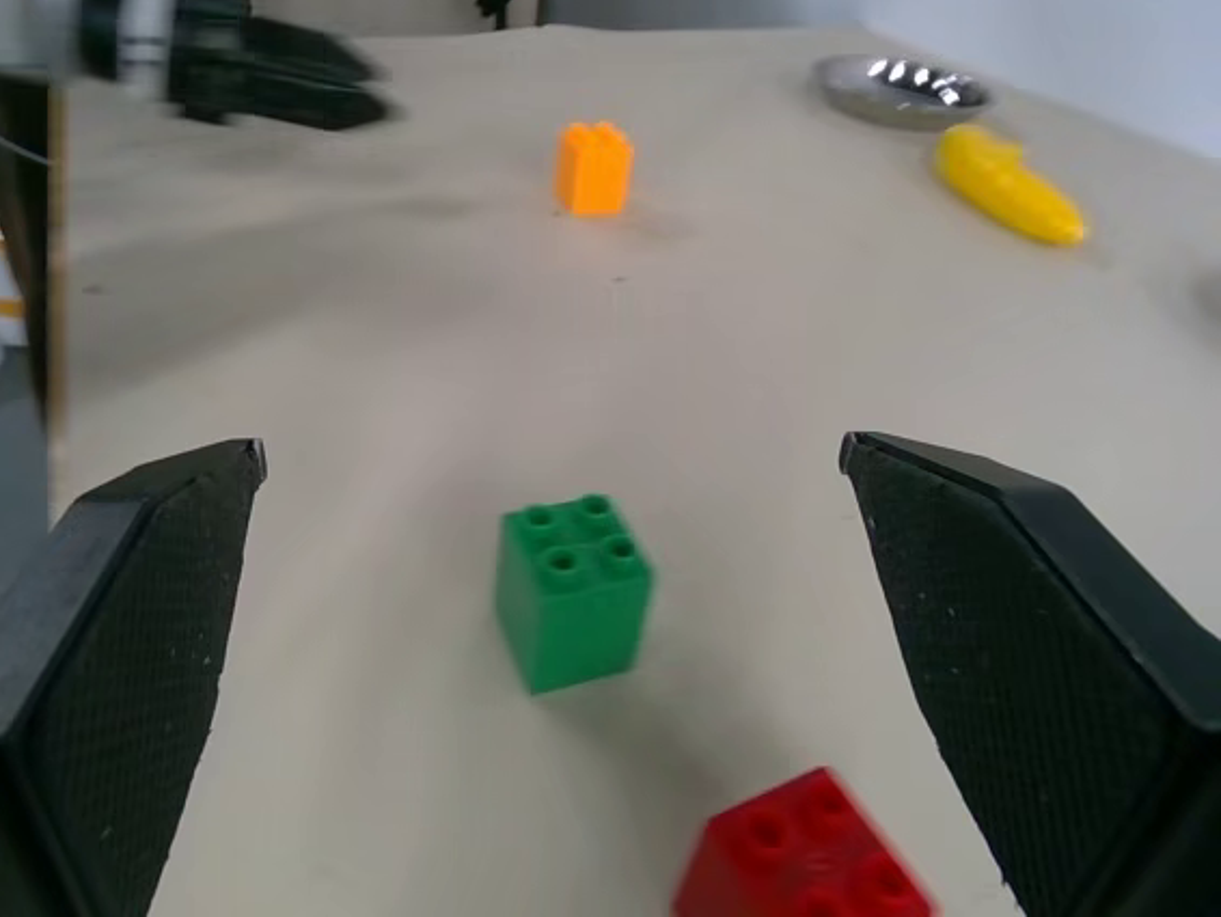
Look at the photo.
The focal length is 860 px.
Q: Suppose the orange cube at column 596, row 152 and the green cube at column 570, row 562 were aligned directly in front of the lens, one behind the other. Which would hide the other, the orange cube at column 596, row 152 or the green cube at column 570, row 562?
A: The green cube.
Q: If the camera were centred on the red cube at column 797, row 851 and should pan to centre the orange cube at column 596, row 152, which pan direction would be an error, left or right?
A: Right.
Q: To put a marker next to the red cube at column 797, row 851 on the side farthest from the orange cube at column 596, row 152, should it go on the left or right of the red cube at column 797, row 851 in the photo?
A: Right.
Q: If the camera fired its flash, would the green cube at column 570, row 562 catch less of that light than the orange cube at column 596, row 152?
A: No.
